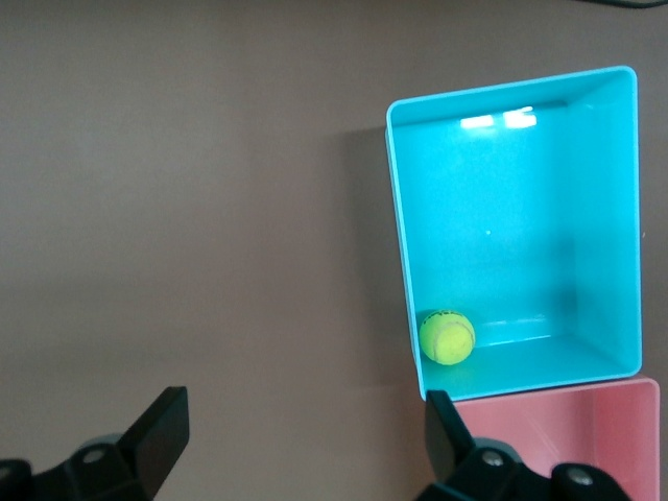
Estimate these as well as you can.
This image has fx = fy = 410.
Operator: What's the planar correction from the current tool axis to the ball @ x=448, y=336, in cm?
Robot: 14.4 right; 7.4 down
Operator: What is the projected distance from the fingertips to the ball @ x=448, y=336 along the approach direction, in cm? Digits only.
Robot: 29.9
